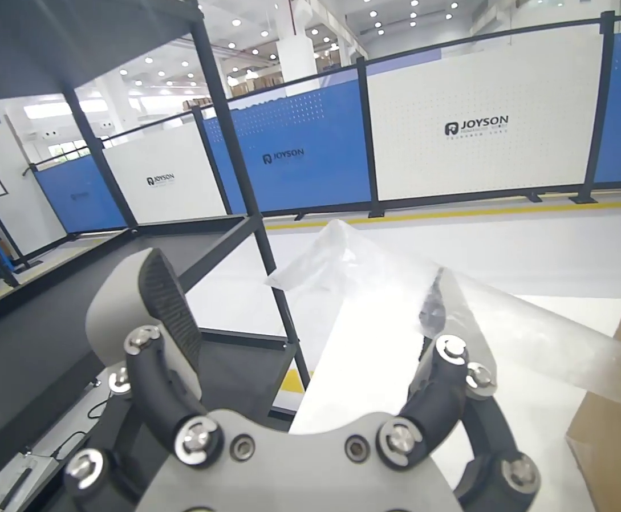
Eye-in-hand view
- Checking: how far is pixel <550, 49> from my camera right now?
(A) 1.09 m (B) 0.78 m (C) 1.55 m
- (C) 1.55 m
- Give me the range from the camera to pixel <547, 414>.
(A) 0.09 m (B) 0.15 m (C) 0.05 m (D) 0.26 m
- (D) 0.26 m
- what's the real distance pixel <308, 217> to pixel <73, 2>
(A) 4.46 m (B) 2.45 m
- (B) 2.45 m
- Using depth, how far is pixel <361, 185> from pixel <301, 112>?
(A) 0.36 m (B) 0.75 m (C) 0.08 m (D) 0.17 m
- (B) 0.75 m
